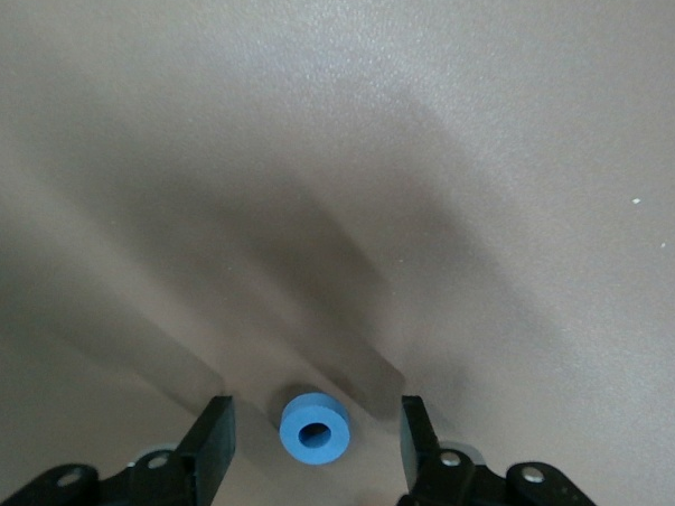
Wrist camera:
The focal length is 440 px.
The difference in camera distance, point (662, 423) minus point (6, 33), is 0.033 m.
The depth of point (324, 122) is 0.131 m.
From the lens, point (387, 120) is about 0.131 m away.
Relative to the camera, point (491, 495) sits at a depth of 0.104 m.
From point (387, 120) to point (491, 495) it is 0.105 m.
